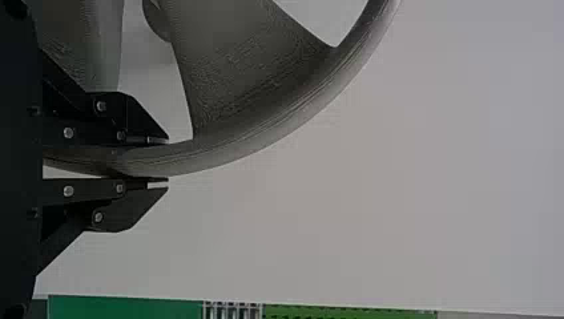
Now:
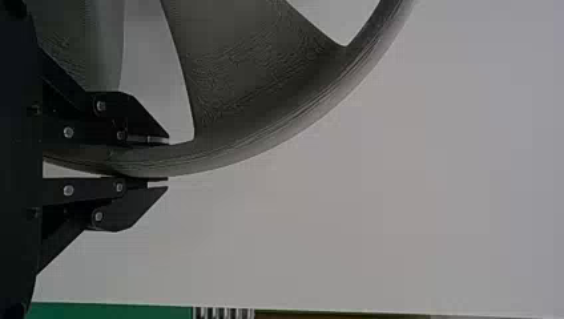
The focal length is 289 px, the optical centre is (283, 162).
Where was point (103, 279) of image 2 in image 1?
[123, 290]
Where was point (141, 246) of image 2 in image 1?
[156, 262]
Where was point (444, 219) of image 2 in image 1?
[411, 238]
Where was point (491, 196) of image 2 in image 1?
[451, 217]
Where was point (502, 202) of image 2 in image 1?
[460, 223]
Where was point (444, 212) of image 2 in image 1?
[411, 231]
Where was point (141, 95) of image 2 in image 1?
hidden
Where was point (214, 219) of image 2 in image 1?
[217, 239]
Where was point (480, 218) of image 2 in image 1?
[443, 237]
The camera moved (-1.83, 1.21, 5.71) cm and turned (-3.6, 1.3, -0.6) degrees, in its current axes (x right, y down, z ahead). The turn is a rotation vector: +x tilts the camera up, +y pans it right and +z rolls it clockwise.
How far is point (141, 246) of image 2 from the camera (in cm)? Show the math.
Same point in image 1: (156, 262)
Lens distortion: small
Without the rotation = (156, 262) rotated by (3.6, -1.3, 0.6) degrees = (150, 242)
Shift in x = 150 - 141 = 9 px, too small to triangulate
Estimated depth ≈ 26.8 cm
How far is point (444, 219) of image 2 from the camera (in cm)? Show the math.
Same point in image 1: (411, 238)
Lens distortion: small
Without the rotation = (411, 238) rotated by (3.6, -1.3, 0.6) degrees = (401, 220)
Shift in x = 401 - 444 = -43 px
Pixels from centre = 401 - 283 = 118 px
Depth = (focal length * move right - pixels from centre * move ahead) / shift = (289 * (-1.83) - 118 * 5.71) / (-43) = (-528.87 - 673.78) / (-43) = -1202.65 / (-43) = 28.0 cm
